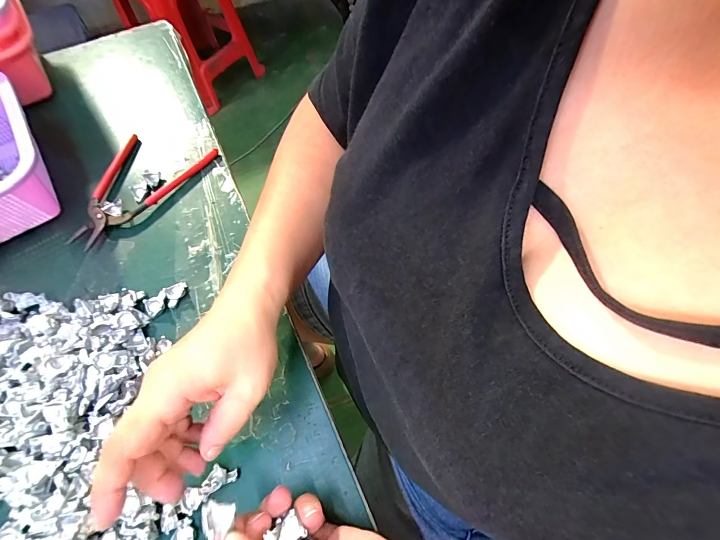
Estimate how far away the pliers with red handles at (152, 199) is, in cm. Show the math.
Endpoints: (85, 248), (218, 149)
True size ≈ 17.7 cm
Apparent size = √((218 - 85)² + (248 - 149)²) = 166 px
Focal length ≈ 350 px
Distance = focal length × true size / apparent size = 350 × 17.7 / 166 = 37.3 cm
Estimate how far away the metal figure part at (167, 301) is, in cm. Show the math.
Endpoints: (144, 310), (187, 288)
True size ≈ 4.4 cm
Apparent size = √((187 - 144)² + (310 - 288)²) = 48 px
Distance = focal length × true size / apparent size = 350 × 4.4 / 48 = 32.1 cm
